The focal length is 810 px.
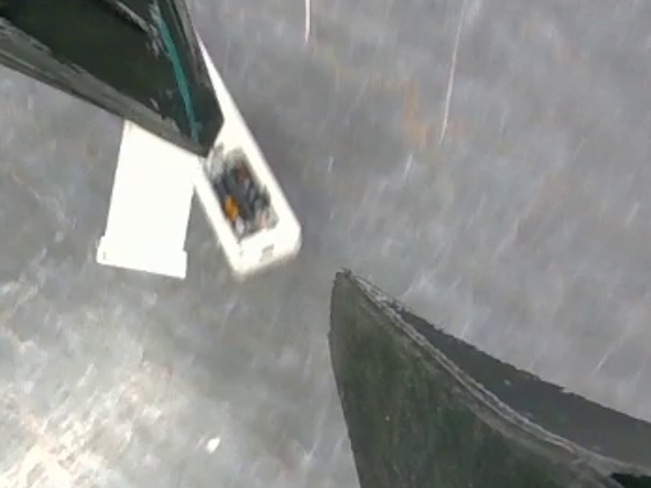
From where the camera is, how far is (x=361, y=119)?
42.7cm

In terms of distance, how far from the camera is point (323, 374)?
0.38 m

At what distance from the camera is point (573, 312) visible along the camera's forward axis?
0.39m

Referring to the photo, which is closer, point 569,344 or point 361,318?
point 361,318

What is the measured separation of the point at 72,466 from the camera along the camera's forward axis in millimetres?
358

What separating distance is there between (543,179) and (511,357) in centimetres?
9.0

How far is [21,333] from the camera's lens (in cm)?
37.9

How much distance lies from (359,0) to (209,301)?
0.19 meters

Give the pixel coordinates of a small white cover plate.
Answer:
(149, 199)

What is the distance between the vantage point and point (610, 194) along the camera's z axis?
0.41 m

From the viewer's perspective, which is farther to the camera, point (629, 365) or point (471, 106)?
point (471, 106)

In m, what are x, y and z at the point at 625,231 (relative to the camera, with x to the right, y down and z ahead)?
(0.132, -0.006, 0.407)

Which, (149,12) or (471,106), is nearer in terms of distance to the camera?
(149,12)

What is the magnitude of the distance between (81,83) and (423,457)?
14.9cm

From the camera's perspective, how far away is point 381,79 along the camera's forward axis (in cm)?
43.6

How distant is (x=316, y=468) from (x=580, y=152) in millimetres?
197

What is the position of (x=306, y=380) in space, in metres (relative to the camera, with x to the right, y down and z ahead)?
(-0.010, 0.061, 0.377)

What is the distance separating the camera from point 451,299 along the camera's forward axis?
0.39 metres
